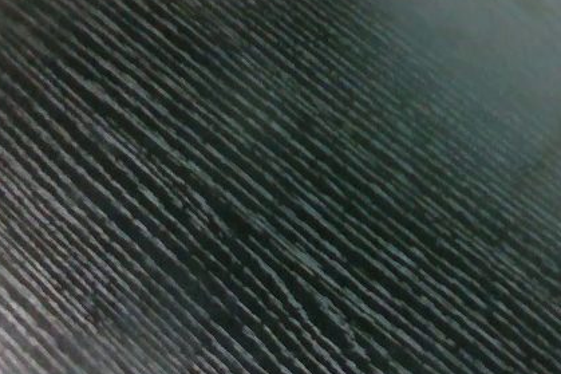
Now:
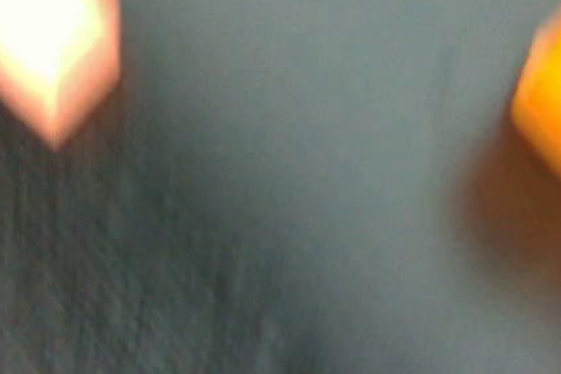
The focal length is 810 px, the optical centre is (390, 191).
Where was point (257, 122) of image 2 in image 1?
out of view
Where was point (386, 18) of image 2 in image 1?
out of view
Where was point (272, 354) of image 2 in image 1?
out of view
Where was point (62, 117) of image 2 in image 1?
out of view
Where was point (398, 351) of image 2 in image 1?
out of view
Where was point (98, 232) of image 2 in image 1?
out of view
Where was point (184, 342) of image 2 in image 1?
out of view
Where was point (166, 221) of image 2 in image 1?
out of view
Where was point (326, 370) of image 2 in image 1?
out of view
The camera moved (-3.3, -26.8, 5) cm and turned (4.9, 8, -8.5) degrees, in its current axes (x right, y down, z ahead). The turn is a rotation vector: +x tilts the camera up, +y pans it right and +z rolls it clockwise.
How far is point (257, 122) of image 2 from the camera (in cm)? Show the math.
Same point in image 1: out of view, so can't triangulate
Depth by eye ≈ 31.2 cm
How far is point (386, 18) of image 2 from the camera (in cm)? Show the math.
Same point in image 1: out of view, so can't triangulate
Depth by eye ≈ 32.7 cm
